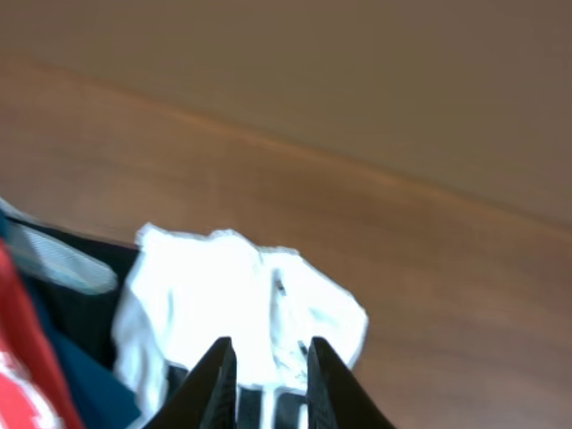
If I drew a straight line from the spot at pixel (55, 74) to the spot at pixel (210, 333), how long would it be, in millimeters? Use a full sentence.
The estimated distance from the spot at pixel (210, 333) to the spot at pixel (55, 74) is 371 mm.
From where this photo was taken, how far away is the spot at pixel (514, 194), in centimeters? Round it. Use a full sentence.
The depth of the spot at pixel (514, 194) is 55 cm.
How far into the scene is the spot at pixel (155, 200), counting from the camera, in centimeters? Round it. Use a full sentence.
The depth of the spot at pixel (155, 200) is 43 cm.
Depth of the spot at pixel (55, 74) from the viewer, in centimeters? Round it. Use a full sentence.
In camera coordinates, the spot at pixel (55, 74) has a depth of 48 cm.
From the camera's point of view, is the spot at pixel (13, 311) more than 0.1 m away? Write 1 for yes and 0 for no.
1
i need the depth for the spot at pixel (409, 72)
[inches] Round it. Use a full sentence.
From where the picture was taken, the spot at pixel (409, 72) is about 17 in away.
